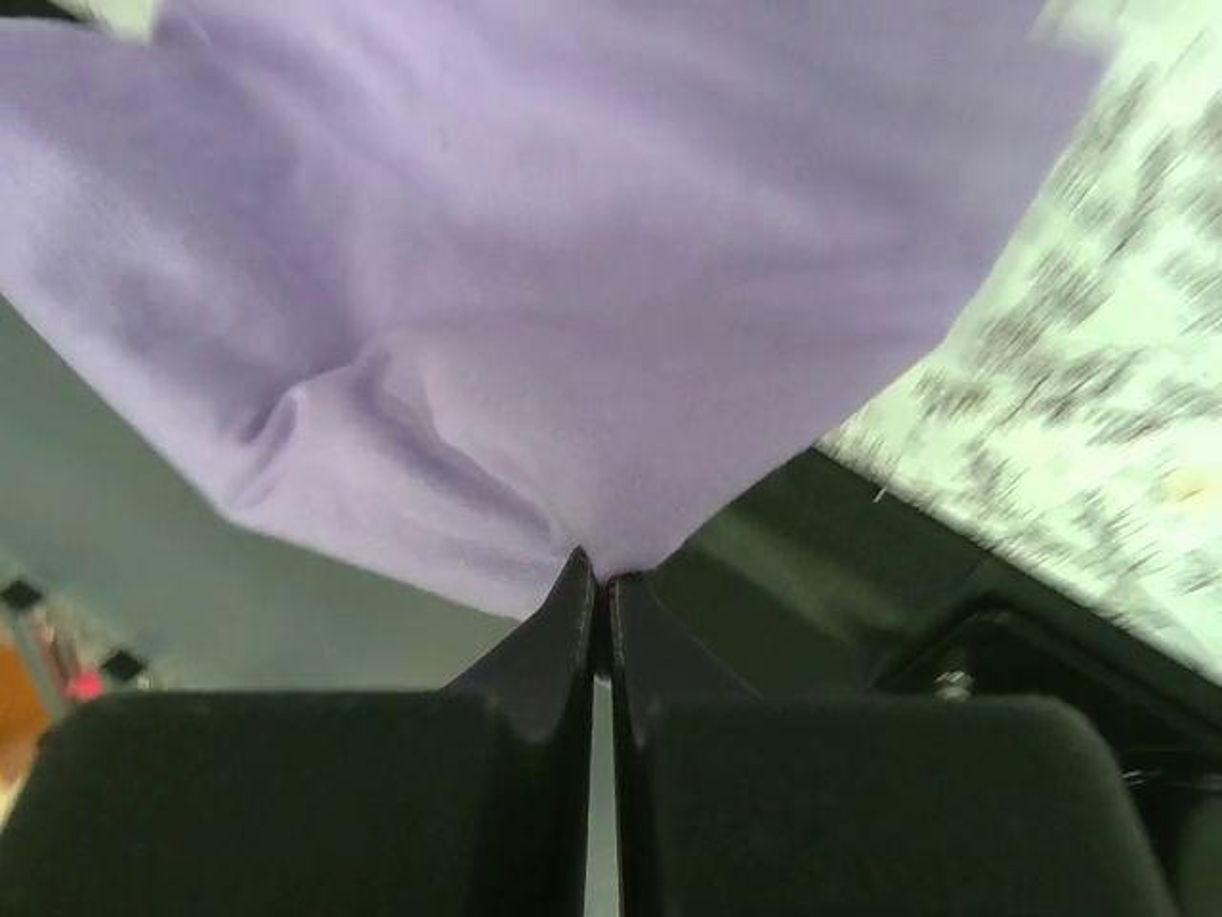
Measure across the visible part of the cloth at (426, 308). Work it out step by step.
Real size ≈ 22.6 cm
Endpoints: (20, 308), (959, 308)
Apparent size = 959 - 20 = 939 px
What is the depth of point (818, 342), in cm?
20.0
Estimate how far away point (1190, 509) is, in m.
0.20
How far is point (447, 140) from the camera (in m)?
0.20
